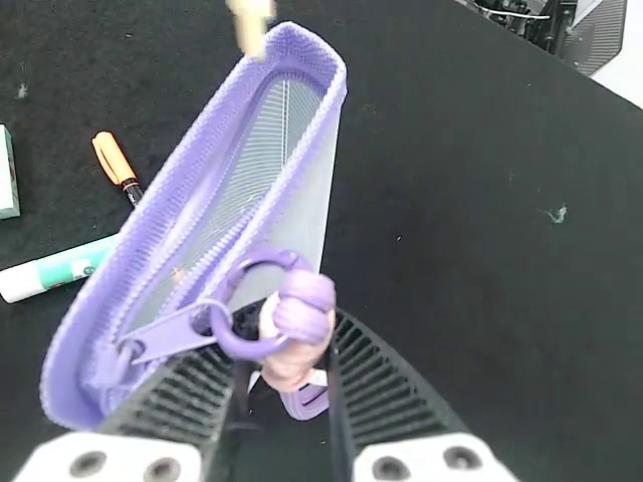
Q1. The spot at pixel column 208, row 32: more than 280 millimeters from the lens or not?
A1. Yes

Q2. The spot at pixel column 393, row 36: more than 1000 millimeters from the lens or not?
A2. No

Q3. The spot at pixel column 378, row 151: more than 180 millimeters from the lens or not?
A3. Yes

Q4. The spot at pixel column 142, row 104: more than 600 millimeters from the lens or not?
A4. No

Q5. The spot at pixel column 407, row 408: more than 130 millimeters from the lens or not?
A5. No

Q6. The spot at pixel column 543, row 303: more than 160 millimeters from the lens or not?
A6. Yes

